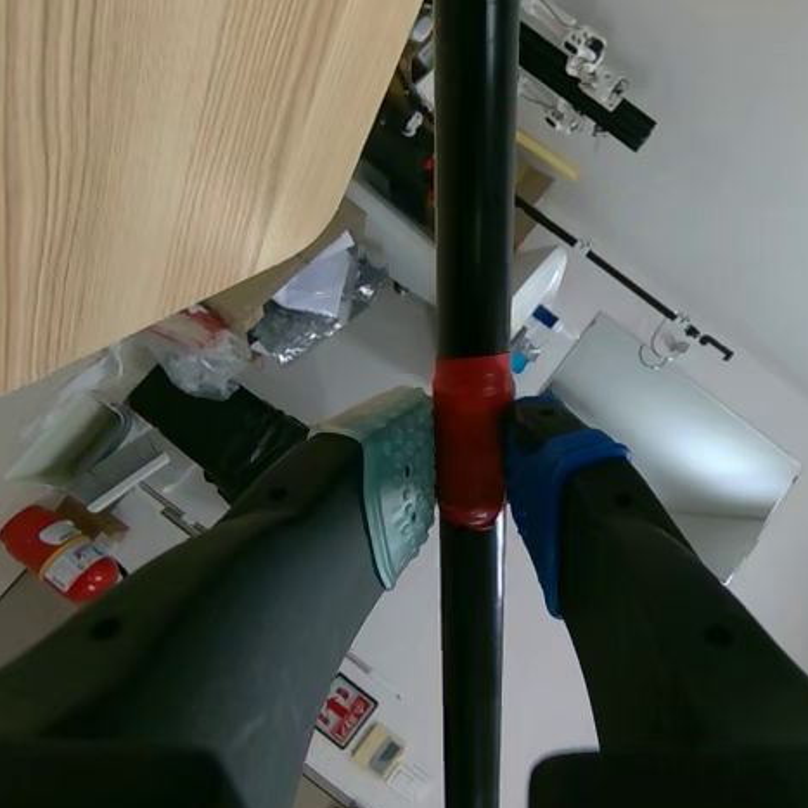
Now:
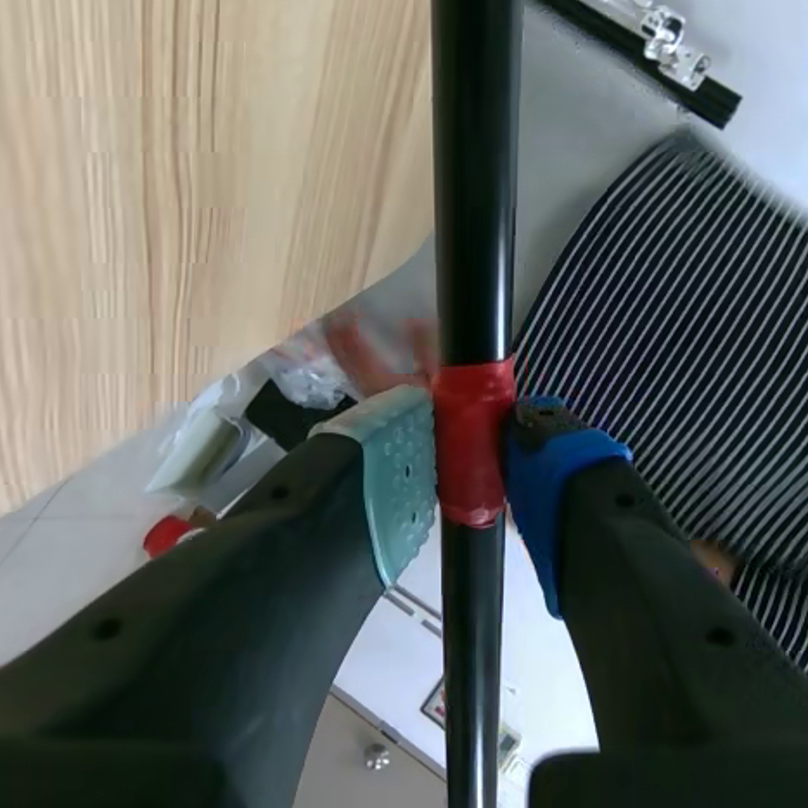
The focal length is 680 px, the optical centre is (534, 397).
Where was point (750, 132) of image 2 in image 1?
[661, 156]
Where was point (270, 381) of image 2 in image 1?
[158, 367]
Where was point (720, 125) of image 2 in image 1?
[634, 147]
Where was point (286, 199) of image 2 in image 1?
[172, 169]
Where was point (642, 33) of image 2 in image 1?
[565, 49]
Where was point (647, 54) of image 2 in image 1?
[569, 70]
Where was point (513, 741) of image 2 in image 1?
[397, 748]
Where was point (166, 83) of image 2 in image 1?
[35, 27]
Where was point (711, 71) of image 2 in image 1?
[629, 94]
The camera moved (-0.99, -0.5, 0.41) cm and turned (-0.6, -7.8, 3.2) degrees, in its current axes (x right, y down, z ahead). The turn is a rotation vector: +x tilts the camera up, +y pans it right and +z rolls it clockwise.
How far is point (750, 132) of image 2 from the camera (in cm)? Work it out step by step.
Same point in image 1: (661, 156)
Lens distortion: small
With the camera's turn undone = (661, 156) rotated by (0.6, 7.8, -3.2) degrees = (746, 130)
Parallax in x = 746 - 750 = -4 px, too small to triangulate
Estimated depth ≈ 174.8 cm
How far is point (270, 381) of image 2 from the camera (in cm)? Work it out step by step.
Same point in image 1: (158, 367)
Lens distortion: small
With the camera's turn undone = (158, 367) rotated by (0.6, 7.8, -3.2) degrees = (270, 379)
Parallax in y = 379 - 381 = -2 px, too small to triangulate
Estimated depth ≈ 205.3 cm
